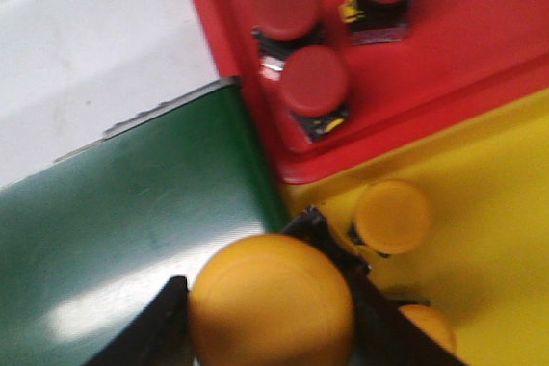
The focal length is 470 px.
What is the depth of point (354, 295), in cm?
10.0
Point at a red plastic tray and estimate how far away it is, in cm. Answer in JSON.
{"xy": [489, 42], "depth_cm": 31.8}
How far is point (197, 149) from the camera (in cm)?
26.2
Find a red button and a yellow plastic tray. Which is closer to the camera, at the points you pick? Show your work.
Red button: at (288, 0), depth ≈ 25.6 cm
Yellow plastic tray: at (493, 265), depth ≈ 30.6 cm
Compare the depths: 25.6 < 30.6
Closer to the camera: red button
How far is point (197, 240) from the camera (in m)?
0.258
